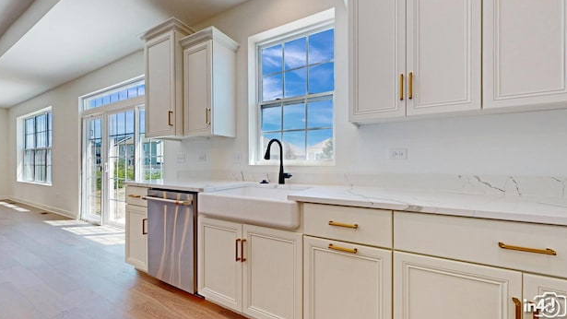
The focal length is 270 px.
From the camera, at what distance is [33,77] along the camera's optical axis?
501cm

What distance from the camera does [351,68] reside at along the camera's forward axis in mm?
1717

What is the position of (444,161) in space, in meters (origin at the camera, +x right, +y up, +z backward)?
(1.06, -0.02, -1.74)

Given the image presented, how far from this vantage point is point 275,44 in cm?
270

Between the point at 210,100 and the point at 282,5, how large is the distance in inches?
44.0

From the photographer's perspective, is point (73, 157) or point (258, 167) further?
point (73, 157)

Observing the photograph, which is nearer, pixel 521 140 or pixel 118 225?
pixel 521 140

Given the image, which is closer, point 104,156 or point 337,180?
point 337,180

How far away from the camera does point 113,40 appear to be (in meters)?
3.53

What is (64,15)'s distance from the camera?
9.60ft

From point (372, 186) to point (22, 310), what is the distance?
109 inches

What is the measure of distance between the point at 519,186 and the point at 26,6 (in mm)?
5143

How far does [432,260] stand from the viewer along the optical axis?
3.87ft

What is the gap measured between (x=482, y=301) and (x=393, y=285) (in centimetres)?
35

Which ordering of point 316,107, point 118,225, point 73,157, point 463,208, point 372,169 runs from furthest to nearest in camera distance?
1. point 73,157
2. point 118,225
3. point 316,107
4. point 372,169
5. point 463,208

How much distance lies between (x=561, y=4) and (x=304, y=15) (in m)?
1.68

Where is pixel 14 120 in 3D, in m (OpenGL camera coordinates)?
(-7.32, 1.06, -7.30)

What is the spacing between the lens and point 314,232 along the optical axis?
1.51 m

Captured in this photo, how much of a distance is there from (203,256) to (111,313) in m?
0.77

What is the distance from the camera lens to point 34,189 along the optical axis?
257 inches

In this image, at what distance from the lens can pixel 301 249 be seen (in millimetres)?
1549

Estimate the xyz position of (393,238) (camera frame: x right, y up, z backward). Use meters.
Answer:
(0.53, -0.38, -1.27)

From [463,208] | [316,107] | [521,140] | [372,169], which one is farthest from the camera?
[316,107]
